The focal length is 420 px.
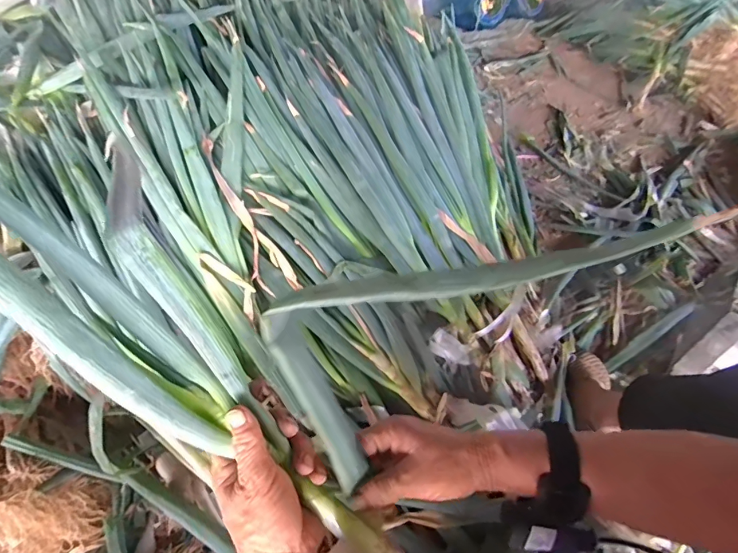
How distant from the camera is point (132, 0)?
86.0 cm

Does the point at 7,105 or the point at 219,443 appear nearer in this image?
the point at 219,443

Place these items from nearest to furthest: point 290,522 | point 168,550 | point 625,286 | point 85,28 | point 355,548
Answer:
point 290,522 → point 355,548 → point 168,550 → point 85,28 → point 625,286

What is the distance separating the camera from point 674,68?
2.22 m

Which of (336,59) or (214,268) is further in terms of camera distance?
(336,59)

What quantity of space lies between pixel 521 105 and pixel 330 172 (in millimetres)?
1711

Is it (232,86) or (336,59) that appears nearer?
(232,86)

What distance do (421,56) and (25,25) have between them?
36.38 inches

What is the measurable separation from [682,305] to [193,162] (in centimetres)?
125.7

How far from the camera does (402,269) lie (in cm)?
89.5

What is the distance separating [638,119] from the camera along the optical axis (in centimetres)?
219.7

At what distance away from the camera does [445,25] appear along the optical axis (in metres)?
1.09

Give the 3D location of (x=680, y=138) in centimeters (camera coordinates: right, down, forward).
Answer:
(145.4, -64.4, 200.1)

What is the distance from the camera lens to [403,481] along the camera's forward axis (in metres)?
0.32

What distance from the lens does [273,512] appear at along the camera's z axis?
279 millimetres

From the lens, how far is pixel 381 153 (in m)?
0.93

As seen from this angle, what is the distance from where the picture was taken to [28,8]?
3.260 feet

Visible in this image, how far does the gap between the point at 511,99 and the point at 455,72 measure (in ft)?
4.44

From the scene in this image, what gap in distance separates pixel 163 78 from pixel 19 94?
1.035 ft

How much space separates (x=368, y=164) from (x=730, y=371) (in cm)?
69.1

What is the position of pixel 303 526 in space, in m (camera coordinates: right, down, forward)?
(-0.047, 0.178, 0.301)

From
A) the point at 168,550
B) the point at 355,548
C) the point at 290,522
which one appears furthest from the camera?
the point at 168,550

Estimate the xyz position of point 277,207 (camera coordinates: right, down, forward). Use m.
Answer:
(-0.190, -0.142, 0.868)
